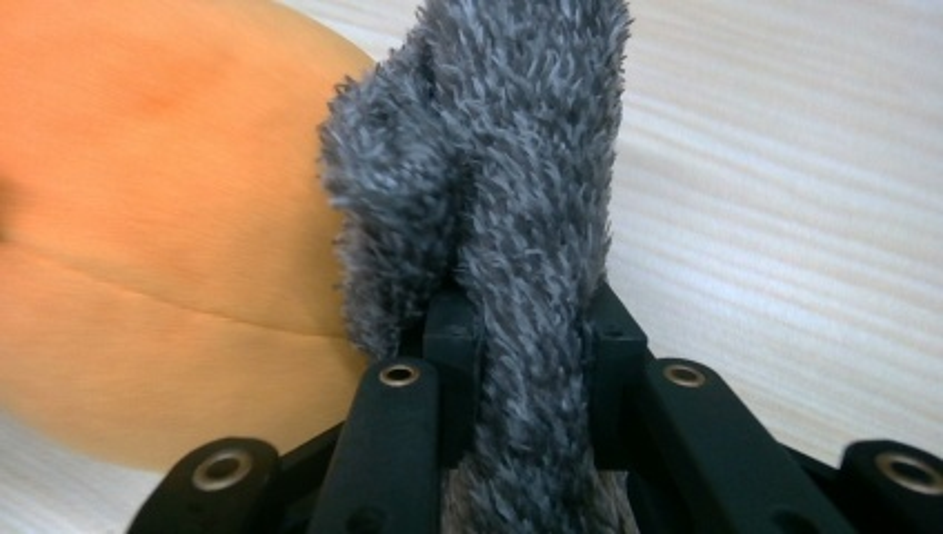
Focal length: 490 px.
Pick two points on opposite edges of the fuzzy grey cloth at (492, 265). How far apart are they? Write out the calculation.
Real size ~ 4.7 cm
Edges: (343, 262), (603, 268)
Apparent size = sqrt((603 - 343)**2 + (268 - 262)**2) = 260 px
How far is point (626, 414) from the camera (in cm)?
7.6
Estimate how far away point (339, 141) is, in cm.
8.3
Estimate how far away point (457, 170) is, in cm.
8.3
